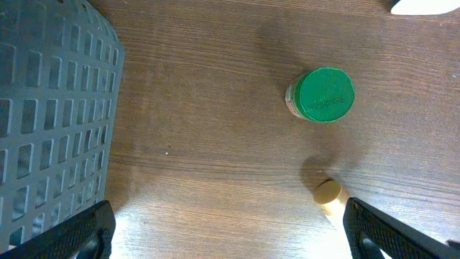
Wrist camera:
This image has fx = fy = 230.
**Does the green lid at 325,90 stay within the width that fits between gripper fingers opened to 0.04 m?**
no

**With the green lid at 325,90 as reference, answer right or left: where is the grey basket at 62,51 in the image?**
left

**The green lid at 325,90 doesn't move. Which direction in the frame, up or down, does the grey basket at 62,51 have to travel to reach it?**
down

